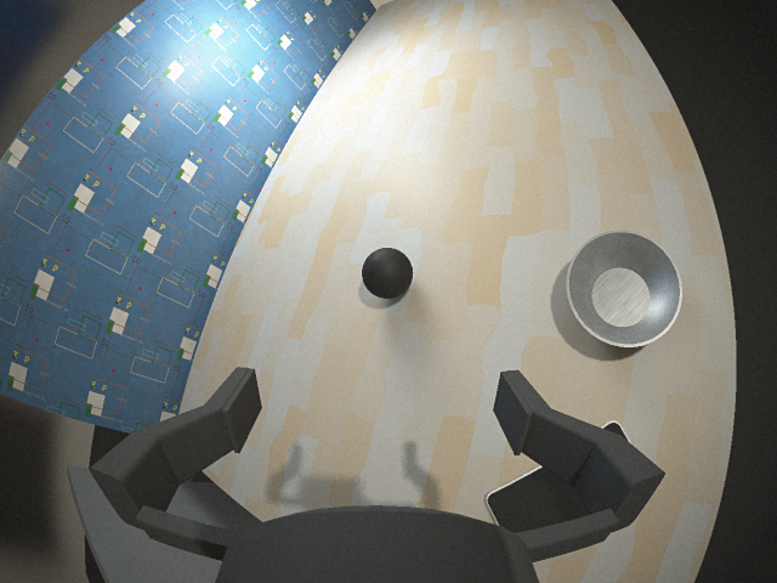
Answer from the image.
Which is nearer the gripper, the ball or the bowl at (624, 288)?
ball
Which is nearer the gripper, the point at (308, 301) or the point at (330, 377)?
point at (330, 377)
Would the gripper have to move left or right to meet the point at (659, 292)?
right
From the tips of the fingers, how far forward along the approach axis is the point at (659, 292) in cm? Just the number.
13.6
